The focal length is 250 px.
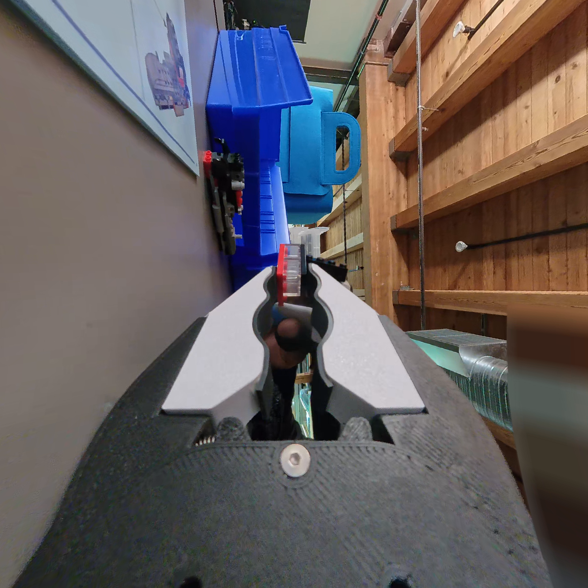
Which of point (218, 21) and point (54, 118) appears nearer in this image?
point (54, 118)

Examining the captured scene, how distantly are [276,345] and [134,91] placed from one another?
0.744ft

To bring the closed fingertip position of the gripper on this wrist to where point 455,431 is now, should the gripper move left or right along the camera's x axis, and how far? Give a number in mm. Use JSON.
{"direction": "right", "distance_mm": 38}

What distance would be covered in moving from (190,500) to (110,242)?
0.067 meters

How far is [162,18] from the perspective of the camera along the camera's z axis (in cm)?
11.6

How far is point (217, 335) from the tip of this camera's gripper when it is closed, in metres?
0.078

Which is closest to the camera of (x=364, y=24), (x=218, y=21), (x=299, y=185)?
(x=218, y=21)

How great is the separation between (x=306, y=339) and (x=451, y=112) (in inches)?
165.70

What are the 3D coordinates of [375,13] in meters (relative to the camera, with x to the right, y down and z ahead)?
(1.189, -4.104, 3.607)

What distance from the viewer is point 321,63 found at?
4346mm

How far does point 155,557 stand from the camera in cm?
3.9

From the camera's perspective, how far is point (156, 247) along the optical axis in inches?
4.05

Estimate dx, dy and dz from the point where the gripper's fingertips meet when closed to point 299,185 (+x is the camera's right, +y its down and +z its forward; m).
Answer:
(0.014, -0.264, 0.484)

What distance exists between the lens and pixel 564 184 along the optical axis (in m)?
2.067

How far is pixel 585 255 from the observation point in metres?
1.948

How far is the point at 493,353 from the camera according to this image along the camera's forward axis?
1.959 metres

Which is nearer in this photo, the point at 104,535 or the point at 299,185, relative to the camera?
the point at 104,535

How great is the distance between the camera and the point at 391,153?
158.35 inches

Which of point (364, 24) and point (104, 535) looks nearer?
point (104, 535)

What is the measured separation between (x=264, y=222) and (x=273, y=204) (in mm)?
59

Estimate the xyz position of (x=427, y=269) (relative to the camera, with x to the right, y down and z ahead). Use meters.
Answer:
(2.010, -0.366, 3.709)

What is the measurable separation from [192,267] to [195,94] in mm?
143

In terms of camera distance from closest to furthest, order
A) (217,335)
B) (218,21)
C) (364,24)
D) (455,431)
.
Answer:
1. (455,431)
2. (217,335)
3. (218,21)
4. (364,24)

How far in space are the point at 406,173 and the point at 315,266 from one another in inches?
193.05

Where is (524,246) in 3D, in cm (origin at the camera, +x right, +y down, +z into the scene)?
(223.2, -46.1, 238.6)

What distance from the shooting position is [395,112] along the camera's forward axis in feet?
13.615

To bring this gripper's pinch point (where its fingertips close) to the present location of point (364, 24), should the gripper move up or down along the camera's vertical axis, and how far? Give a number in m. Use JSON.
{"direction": "up", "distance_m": 4.067}
